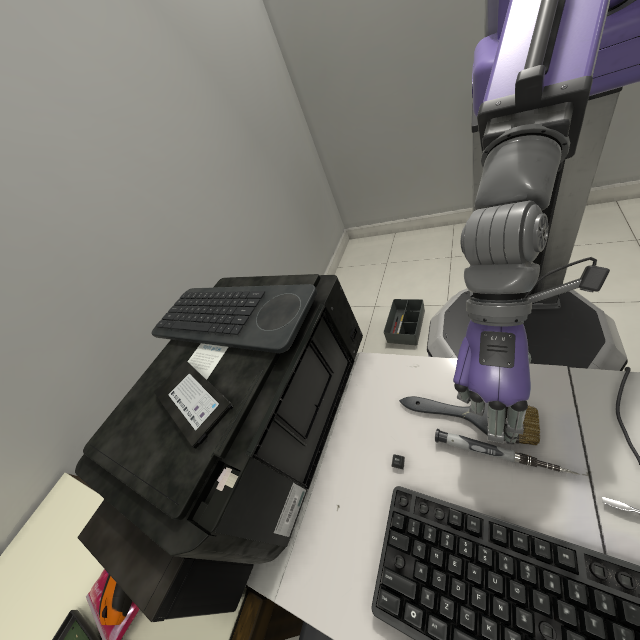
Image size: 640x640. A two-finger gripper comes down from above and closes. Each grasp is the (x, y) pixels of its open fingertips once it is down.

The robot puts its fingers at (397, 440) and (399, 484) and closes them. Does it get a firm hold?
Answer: Yes

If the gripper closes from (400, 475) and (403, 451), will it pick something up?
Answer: Yes

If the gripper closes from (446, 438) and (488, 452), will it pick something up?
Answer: No

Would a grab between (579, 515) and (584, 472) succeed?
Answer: No

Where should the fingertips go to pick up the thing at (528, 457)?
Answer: [[499, 440], [499, 468]]

